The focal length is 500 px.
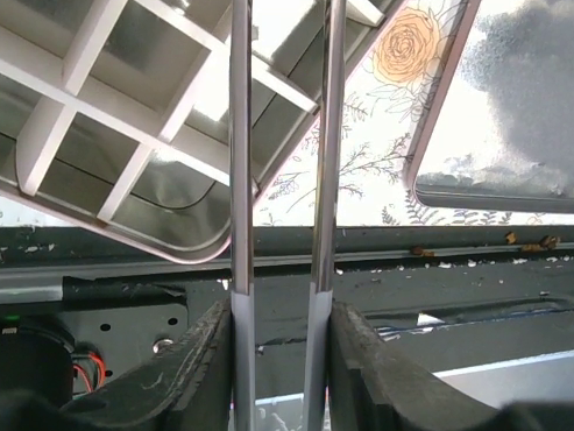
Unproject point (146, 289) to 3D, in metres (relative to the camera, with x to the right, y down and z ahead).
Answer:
(-0.087, 0.046, 0.309)

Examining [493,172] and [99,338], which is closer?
[99,338]

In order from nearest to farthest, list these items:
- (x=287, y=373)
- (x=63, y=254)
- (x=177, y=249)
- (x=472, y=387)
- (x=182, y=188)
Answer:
(x=177, y=249), (x=182, y=188), (x=63, y=254), (x=287, y=373), (x=472, y=387)

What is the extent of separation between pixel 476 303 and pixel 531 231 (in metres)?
0.07

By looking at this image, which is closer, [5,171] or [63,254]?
[5,171]

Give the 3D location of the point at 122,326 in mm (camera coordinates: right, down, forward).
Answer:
(-103, 70, 311)

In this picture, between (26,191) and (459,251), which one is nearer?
(26,191)

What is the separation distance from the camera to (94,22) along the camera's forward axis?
19.1cm

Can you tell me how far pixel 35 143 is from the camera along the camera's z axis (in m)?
0.21

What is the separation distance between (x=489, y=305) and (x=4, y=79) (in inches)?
15.11

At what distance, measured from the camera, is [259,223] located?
0.31 meters

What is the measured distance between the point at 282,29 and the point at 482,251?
0.25 metres

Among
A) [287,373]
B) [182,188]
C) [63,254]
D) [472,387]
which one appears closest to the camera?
[182,188]

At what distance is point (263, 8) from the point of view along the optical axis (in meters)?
0.24

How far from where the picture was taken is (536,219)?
0.38 m

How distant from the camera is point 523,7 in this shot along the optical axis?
286mm

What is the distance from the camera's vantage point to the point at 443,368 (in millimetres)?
446

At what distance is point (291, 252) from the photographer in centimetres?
33.7

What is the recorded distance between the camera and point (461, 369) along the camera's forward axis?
45.8 cm

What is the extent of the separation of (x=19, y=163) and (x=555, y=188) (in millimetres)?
352

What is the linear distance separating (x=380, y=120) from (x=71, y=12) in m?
0.17

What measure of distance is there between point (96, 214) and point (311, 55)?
128 mm

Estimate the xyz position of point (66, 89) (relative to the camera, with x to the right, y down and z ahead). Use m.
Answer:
(-0.082, -0.047, 0.189)
